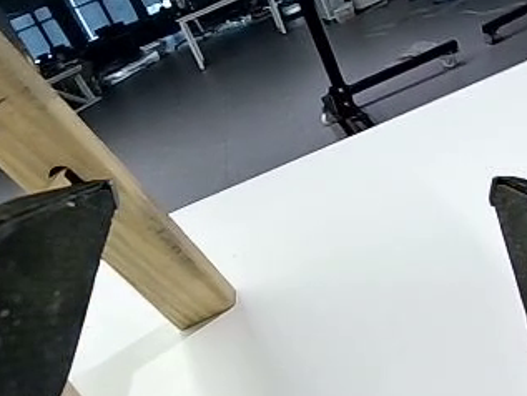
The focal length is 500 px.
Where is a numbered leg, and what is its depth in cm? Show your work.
Location: (22, 142)
Edges: (15, 182), (78, 118)
Apparent size = sqrt((78 - 15)^2 + (182 - 118)^2) = 90 px
Physical size: about 4.2 cm
Depth = focal length * physical size / apparent size = 500 * 4.2 / 90 = 23.3 cm
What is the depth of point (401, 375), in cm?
20.5
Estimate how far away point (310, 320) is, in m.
0.259
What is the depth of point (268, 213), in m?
0.381
